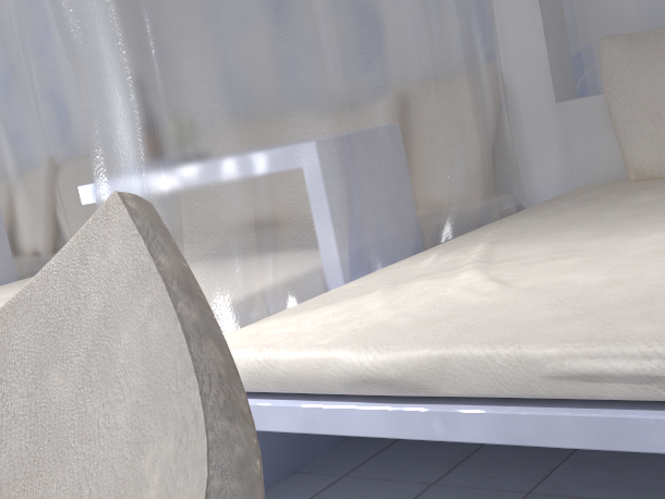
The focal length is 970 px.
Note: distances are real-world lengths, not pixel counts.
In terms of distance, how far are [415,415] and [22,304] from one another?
0.73 meters

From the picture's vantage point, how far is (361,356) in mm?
1649

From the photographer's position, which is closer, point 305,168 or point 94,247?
point 94,247

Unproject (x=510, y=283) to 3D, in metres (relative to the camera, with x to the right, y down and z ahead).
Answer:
(0.35, 0.07, 1.90)

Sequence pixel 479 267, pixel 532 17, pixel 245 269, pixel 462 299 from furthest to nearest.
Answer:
1. pixel 532 17
2. pixel 245 269
3. pixel 479 267
4. pixel 462 299

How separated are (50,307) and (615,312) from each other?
91 cm

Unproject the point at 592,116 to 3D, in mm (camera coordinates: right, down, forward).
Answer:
(920, -472, 3411)

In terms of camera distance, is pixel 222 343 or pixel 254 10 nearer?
pixel 222 343

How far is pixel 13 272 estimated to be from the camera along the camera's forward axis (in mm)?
4320

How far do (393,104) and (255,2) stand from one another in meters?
0.58

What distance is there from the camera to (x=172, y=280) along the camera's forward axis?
3.05 feet

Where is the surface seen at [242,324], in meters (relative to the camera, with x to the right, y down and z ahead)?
(-0.21, 0.17, 2.22)

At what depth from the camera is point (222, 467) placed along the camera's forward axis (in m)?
0.71

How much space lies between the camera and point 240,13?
2359 millimetres

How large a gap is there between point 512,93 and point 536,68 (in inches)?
5.2

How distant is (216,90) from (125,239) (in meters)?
1.31

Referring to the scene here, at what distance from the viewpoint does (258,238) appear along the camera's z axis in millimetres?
2311

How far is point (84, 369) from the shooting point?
3.26ft

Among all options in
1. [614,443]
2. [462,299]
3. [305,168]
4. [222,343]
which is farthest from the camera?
[305,168]

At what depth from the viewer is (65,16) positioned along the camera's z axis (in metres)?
2.03

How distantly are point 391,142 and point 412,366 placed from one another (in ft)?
4.39

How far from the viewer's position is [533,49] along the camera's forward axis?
349cm

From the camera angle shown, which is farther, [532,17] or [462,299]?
[532,17]
